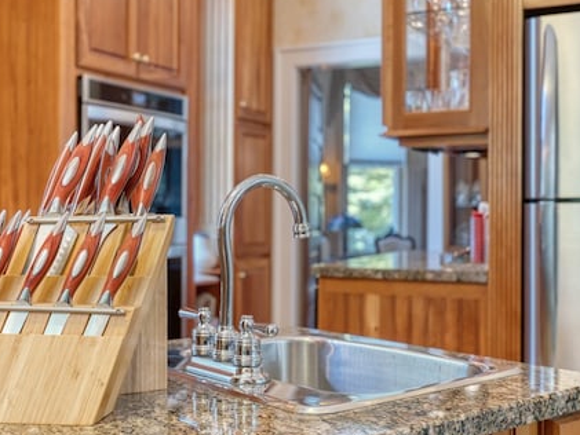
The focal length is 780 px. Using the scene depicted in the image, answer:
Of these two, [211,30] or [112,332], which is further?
[211,30]

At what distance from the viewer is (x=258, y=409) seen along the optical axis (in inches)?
38.6

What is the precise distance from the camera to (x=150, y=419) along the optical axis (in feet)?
3.03

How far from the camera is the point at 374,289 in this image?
2.57 m

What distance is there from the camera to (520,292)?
229cm

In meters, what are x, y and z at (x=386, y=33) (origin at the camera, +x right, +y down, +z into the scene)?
(0.33, -0.63, 2.68)

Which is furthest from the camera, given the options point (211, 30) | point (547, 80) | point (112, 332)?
point (211, 30)

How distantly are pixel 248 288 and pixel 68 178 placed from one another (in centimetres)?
342

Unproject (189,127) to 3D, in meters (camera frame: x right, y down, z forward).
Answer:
(-0.46, -0.41, 3.52)

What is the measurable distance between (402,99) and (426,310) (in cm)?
71

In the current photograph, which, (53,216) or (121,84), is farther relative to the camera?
(121,84)

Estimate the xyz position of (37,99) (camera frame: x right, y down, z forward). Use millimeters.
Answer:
(-954, -446, 2900)

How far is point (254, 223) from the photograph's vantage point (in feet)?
14.9

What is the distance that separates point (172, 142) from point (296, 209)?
2205mm

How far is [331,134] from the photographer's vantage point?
5.00 meters

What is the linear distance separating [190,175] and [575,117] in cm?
181

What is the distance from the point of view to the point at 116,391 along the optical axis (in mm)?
932

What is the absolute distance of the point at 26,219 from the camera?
1.07m

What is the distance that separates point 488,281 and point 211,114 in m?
2.43

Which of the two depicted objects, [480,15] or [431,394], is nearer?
[431,394]

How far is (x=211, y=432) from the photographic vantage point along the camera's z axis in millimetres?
873

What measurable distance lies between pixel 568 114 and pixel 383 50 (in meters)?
0.71

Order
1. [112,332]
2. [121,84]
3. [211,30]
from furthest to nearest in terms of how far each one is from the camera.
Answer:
[211,30], [121,84], [112,332]
